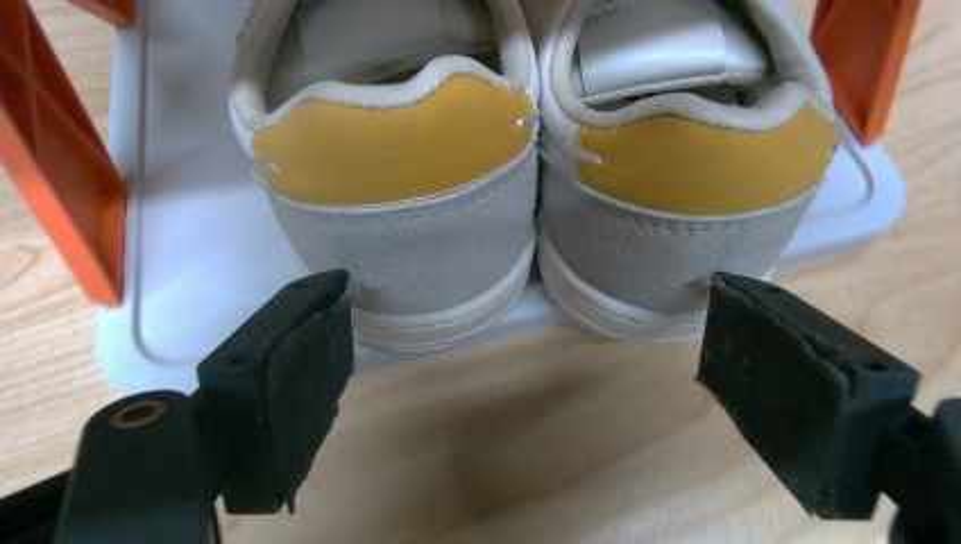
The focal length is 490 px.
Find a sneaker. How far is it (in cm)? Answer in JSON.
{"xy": [386, 87], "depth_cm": 7.4}
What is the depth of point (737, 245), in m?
0.089
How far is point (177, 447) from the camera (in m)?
0.053
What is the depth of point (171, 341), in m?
0.132
